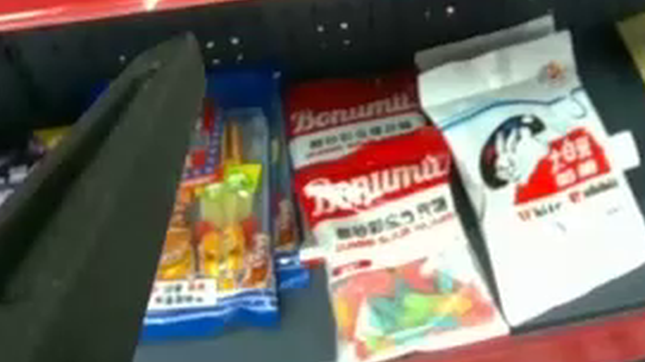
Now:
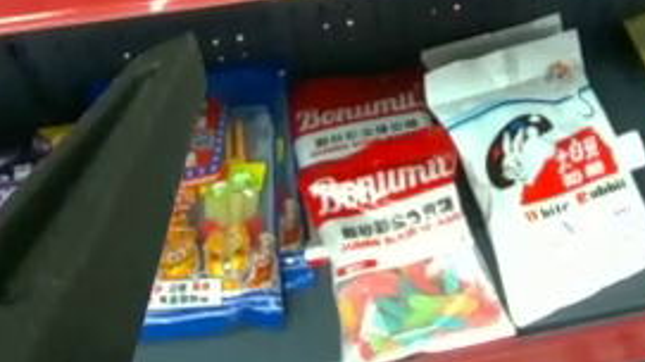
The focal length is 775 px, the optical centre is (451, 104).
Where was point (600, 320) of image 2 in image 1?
[594, 318]
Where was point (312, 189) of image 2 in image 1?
[307, 190]
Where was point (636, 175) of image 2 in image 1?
[629, 174]
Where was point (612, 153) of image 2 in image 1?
[605, 153]
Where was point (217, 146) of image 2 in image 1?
[213, 148]
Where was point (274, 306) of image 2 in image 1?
[269, 305]
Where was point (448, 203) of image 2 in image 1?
[442, 203]
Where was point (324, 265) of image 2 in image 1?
[319, 265]
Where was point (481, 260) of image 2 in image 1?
[475, 260]
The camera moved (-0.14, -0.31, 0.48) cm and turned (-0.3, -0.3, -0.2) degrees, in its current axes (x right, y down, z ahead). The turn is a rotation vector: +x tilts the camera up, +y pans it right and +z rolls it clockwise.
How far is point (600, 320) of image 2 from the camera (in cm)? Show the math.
Same point in image 1: (594, 318)
Lens distortion: small
With the camera's turn undone = (594, 318) rotated by (0.3, 0.3, 0.2) degrees = (597, 314)
Disparity in y = 314 - 320 = -6 px, too small to triangulate
Estimated depth ~ 58.2 cm
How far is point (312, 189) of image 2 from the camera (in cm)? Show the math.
Same point in image 1: (307, 190)
Lens distortion: small
With the camera's turn undone = (307, 190) rotated by (0.3, 0.3, 0.2) degrees = (311, 185)
Disparity in y = 185 - 189 = -4 px, too small to triangulate
Estimated depth ~ 60.5 cm
